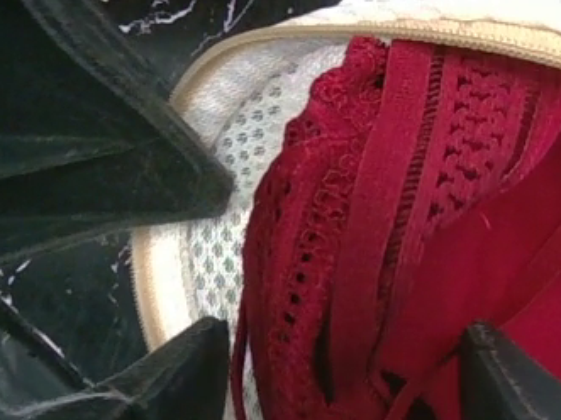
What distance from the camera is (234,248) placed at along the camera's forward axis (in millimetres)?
178

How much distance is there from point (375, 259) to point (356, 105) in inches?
1.10

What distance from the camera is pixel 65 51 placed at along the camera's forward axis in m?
0.135

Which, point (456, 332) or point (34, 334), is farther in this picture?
point (34, 334)

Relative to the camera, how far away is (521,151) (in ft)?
0.410

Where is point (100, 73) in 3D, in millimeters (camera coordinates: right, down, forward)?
(-32, -25, 141)

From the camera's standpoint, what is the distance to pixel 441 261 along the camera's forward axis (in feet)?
0.437

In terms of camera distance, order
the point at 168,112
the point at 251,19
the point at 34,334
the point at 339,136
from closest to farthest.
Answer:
the point at 339,136 → the point at 168,112 → the point at 251,19 → the point at 34,334

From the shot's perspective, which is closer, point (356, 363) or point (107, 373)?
point (356, 363)

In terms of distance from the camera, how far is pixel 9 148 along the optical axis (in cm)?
14.6

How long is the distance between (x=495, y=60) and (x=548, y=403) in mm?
59

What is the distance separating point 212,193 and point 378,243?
0.059m

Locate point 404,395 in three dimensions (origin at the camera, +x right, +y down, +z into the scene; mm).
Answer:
(23, 35, 134)

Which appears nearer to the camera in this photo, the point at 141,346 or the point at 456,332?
the point at 456,332

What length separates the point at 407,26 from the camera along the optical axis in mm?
125

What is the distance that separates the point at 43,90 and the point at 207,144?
0.135 ft

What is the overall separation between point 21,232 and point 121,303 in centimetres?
13.8

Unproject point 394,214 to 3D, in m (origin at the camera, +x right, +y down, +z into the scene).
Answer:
(0.020, 0.001, 0.127)

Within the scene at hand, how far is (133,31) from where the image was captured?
306 millimetres

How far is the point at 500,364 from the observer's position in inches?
4.23

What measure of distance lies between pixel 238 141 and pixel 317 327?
0.056 meters

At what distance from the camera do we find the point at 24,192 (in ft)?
0.524

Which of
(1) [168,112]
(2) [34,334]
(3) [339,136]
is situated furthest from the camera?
(2) [34,334]
